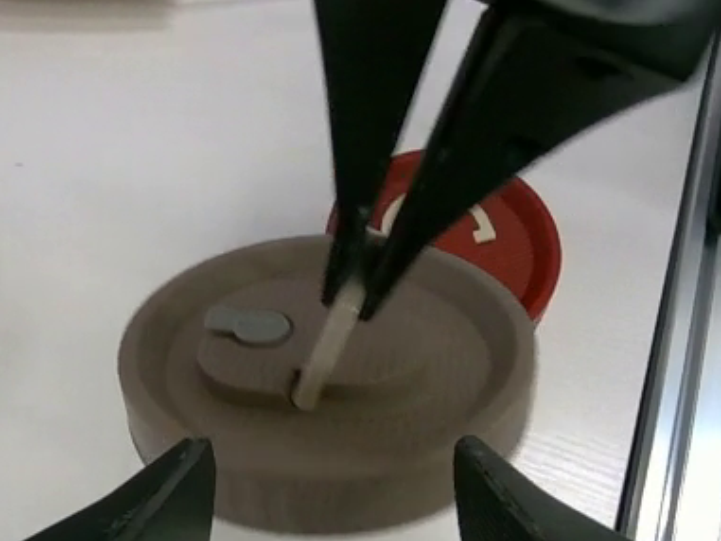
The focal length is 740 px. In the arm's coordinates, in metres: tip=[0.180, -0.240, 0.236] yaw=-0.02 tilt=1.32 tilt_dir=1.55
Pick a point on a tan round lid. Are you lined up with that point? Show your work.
Tan round lid: at (434, 373)
Spot straight below the gripper: (330, 478)
Gap right in the picture: about 0.026 m
Gap up in the picture: about 0.034 m
Picture right, in the arm's axes = (cos(yaw), sin(yaw)) = (cos(-0.02), sin(-0.02)) = (1.000, -0.020)
Picture up, in the arm's axes = (-sin(yaw), cos(yaw)) = (0.020, 1.000)
Move = gap right * picture right + gap up * picture up = 0.026 * (1.000, -0.020) + 0.034 * (0.020, 1.000) = (0.027, 0.033) m
Target = tip + move = (0.180, -0.240) + (0.027, 0.033) = (0.207, -0.207) m
Length of the move = sqrt(0.027^2 + 0.033^2) = 0.043 m
Lined up (within 0.02 m)? 0.043 >= 0.02, so no
